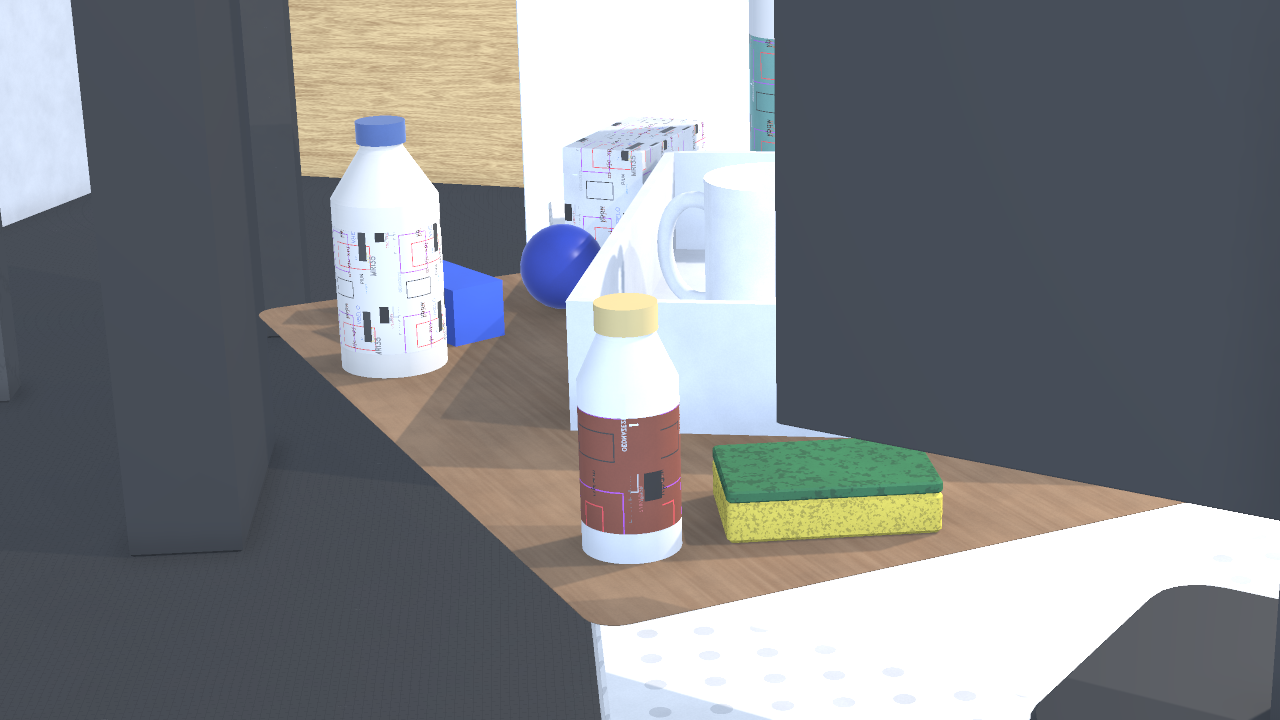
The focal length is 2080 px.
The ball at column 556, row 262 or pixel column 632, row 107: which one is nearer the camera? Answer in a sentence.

Between the ball at column 556, row 262 and pixel column 632, row 107, the one more in the foreground is the ball at column 556, row 262.

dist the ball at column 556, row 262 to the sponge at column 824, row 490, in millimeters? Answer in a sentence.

The direct distance between the ball at column 556, row 262 and the sponge at column 824, row 490 works out to 415 mm.

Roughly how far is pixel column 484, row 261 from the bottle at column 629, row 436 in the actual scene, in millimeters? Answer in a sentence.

The segment joining pixel column 484, row 261 and the bottle at column 629, row 436 has a length of 3042 mm.

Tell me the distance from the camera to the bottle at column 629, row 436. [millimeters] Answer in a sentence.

From where the picture was taken, the bottle at column 629, row 436 is about 955 mm away.

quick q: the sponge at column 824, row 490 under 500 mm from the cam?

no

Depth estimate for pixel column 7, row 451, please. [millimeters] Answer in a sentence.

The camera is separated from pixel column 7, row 451 by 3006 mm.

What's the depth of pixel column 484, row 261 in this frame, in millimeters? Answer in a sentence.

The range from the camera to pixel column 484, row 261 is 3975 mm.

